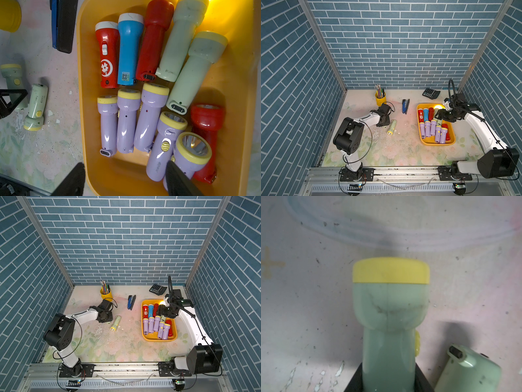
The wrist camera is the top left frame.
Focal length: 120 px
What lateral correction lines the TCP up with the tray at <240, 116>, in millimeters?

154 mm right

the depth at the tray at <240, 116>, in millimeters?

160 mm

